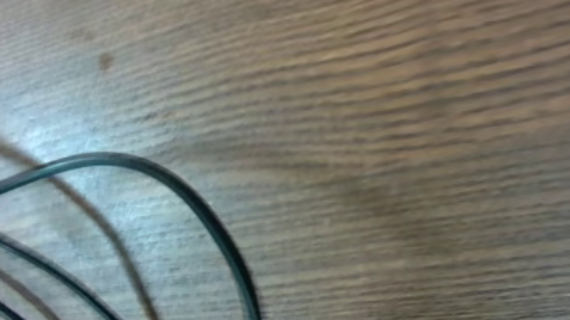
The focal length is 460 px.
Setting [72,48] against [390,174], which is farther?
[72,48]

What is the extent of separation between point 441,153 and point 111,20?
0.351 feet

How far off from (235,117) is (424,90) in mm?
53

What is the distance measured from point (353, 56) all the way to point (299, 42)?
15mm

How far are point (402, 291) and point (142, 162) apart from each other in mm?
86

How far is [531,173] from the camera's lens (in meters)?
0.114

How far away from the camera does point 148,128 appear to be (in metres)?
0.141

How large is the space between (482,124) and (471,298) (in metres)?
0.045

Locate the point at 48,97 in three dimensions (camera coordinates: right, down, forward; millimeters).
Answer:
(-79, -21, 150)

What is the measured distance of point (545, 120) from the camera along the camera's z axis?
0.113 meters

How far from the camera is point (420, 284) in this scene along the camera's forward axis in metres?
0.120

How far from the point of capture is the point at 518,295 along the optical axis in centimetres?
11.4

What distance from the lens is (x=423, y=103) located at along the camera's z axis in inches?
4.73

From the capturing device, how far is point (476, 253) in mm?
117

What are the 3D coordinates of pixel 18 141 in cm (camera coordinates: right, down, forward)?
(-9.2, -0.7, 15.3)

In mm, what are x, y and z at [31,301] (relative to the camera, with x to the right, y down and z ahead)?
(-89, 49, 153)

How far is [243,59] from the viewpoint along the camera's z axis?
13.3 cm

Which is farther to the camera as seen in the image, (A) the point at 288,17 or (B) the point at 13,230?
(B) the point at 13,230

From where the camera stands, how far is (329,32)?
12.6 centimetres

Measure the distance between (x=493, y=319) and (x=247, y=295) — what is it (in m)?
0.066

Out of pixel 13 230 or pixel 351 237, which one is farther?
pixel 13 230
